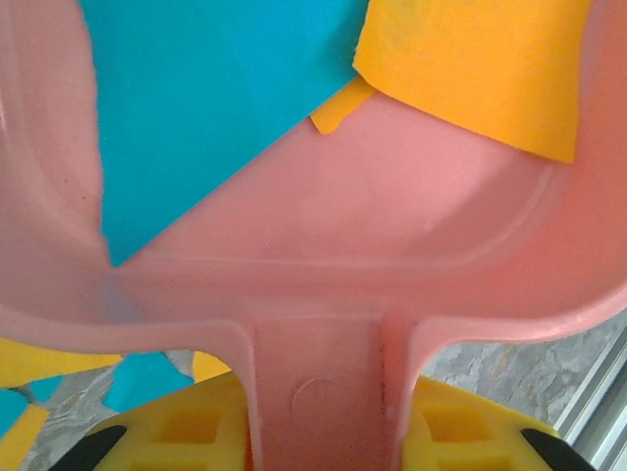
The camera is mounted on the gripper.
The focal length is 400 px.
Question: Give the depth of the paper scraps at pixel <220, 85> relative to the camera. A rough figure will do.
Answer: About 9 centimetres from the camera.

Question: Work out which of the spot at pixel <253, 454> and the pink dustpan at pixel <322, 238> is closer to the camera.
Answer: the spot at pixel <253, 454>

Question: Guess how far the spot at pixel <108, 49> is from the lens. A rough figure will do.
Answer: It's about 8 centimetres away.

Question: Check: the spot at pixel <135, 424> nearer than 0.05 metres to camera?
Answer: no

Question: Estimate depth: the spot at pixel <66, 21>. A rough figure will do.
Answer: I'd say 8 centimetres.

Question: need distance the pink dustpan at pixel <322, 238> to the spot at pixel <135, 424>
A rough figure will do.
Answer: 5 centimetres or so.

